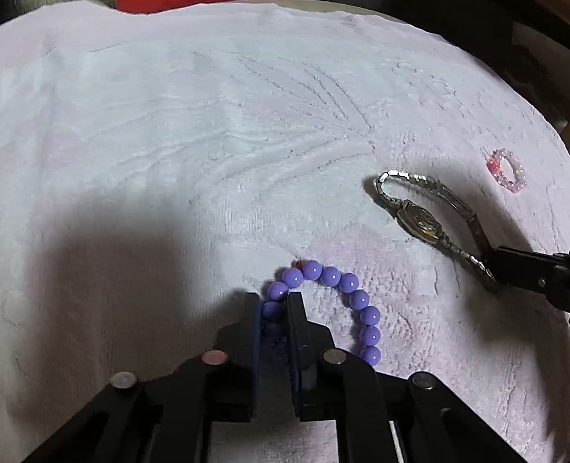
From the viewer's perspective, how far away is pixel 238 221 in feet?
0.473

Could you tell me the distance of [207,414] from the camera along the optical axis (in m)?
0.061

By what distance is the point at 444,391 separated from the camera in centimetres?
6.2

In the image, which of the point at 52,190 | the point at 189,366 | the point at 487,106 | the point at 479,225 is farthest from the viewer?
the point at 487,106

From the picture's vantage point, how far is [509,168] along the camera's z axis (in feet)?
0.699

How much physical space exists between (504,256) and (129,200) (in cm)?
21.5

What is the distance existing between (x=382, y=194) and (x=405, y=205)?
1.5 centimetres

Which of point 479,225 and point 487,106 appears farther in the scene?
point 487,106

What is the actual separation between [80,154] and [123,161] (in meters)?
0.041

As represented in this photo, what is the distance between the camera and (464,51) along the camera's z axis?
0.373 metres

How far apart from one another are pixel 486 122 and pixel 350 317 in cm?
27.1

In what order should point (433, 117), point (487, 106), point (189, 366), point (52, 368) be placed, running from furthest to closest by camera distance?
point (487, 106) → point (433, 117) → point (52, 368) → point (189, 366)

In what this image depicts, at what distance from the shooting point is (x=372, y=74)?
0.248 m

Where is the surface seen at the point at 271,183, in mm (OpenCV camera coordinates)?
(-7, -26, 158)

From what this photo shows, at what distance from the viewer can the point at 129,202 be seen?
0.471 ft

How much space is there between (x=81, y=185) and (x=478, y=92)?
42.8 centimetres

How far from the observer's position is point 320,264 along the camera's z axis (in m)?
0.136

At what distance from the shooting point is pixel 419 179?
17.8 cm

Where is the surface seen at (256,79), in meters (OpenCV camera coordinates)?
(-0.022, -0.127, 0.219)

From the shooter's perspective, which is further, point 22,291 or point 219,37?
point 219,37

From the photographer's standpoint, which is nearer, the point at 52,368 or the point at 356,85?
the point at 52,368

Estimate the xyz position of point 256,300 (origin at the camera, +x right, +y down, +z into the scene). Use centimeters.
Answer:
(-1.1, 2.7, 11.4)

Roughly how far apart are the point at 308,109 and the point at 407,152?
0.079 metres
